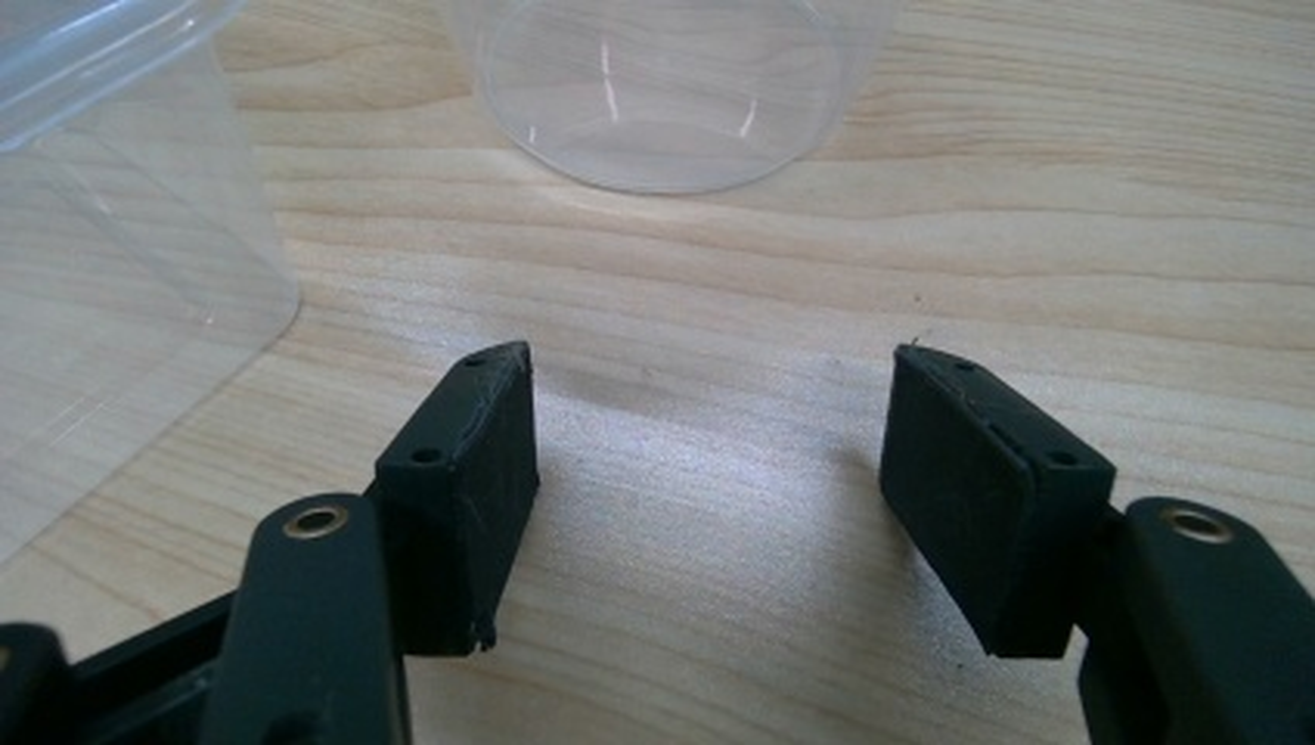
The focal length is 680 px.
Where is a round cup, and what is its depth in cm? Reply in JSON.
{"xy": [665, 97], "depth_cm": 15.2}
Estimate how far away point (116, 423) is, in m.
0.109
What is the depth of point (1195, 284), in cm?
13.0
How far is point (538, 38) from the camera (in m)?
0.161
